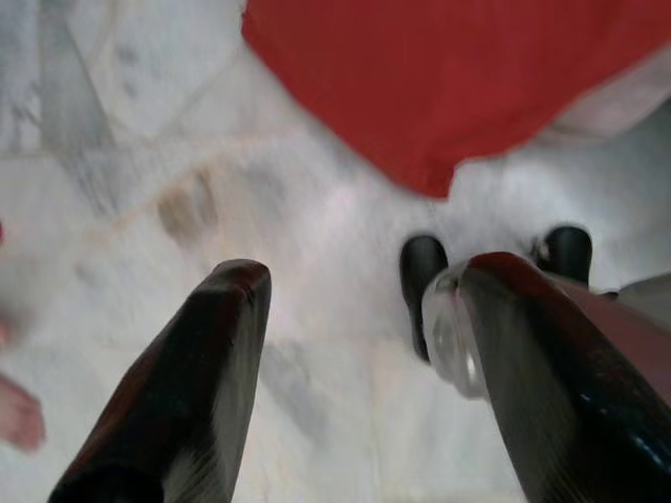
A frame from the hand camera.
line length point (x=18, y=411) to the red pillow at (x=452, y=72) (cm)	84.0
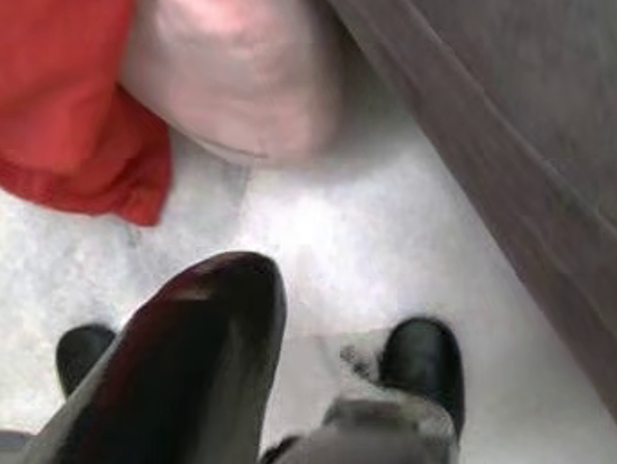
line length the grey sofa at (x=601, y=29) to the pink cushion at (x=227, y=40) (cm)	19.4
